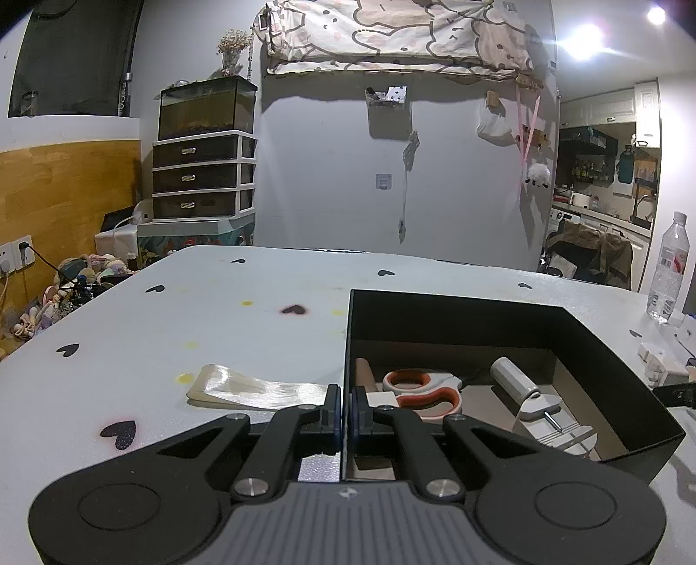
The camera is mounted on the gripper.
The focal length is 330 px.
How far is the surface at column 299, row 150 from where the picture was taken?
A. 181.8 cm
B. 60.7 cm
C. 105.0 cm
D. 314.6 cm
C
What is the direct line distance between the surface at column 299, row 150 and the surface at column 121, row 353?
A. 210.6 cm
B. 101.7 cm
B
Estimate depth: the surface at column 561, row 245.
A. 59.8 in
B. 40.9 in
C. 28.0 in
B
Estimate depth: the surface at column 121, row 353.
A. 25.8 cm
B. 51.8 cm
A
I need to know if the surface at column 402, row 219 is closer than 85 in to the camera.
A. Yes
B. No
A
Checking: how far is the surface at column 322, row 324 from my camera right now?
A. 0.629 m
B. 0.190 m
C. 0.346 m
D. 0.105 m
C
